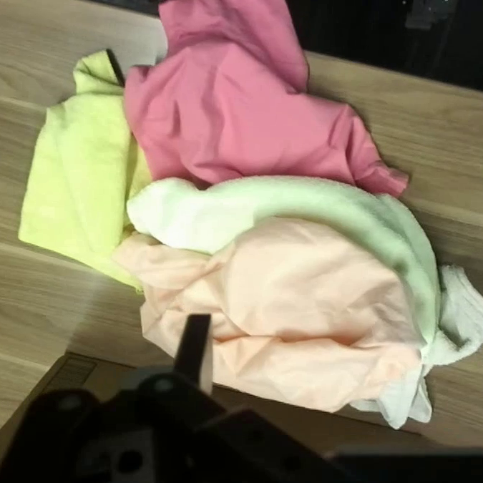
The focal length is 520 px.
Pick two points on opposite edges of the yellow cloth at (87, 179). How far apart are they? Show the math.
True size ≈ 23.1 cm
Endpoints: (79, 260), (100, 52)
Apparent size = sqrt((100 - 79)^2 + (260 - 52)^2) = 209 px
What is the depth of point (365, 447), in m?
0.619
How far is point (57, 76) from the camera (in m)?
0.524
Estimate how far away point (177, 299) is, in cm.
54.5
